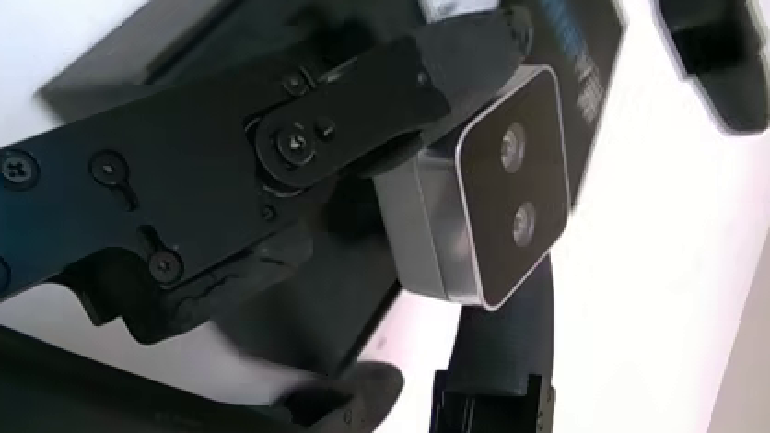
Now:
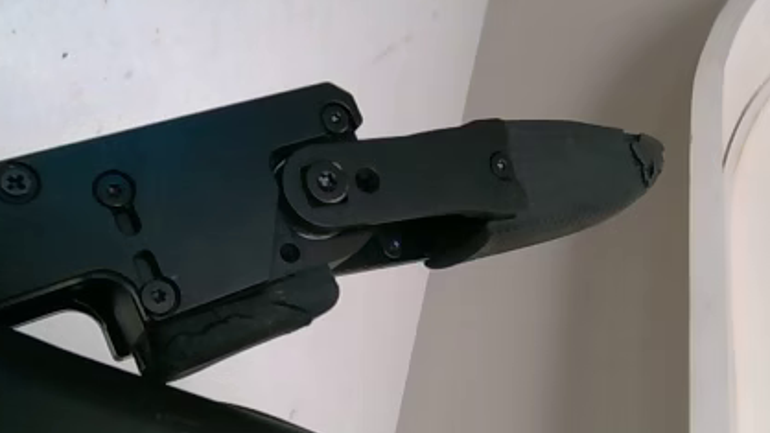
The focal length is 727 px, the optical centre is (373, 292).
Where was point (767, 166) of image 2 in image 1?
out of view
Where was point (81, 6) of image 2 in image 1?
[416, 339]
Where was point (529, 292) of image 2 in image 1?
out of view
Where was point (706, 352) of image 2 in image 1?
out of view
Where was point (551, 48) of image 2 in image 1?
out of view
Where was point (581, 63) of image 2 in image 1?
out of view
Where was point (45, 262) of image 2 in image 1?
on the gripper
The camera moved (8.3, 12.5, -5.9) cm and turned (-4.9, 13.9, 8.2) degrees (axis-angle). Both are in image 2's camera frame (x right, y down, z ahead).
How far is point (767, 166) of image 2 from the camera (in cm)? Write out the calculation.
Same point in image 1: out of view, so can't triangulate
Estimated depth ≈ 94.3 cm
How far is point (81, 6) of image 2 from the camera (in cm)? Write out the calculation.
Same point in image 1: (416, 339)
Lens distortion: small
With the camera's turn undone = (416, 339) rotated by (4.9, -13.9, -8.2) degrees = (241, 283)
Shift in y = 283 - 6 = 277 px
Pixels from centre = 283 - 292 = -9 px
Depth = (focal length × move down - pixels from centre × move ahead) / shift = (727 × 12.5 - (-9) × (-5.9)) / 277 = (9087.5 - 53.1) / 277 = 9034.4 / 277 = 32.6 cm
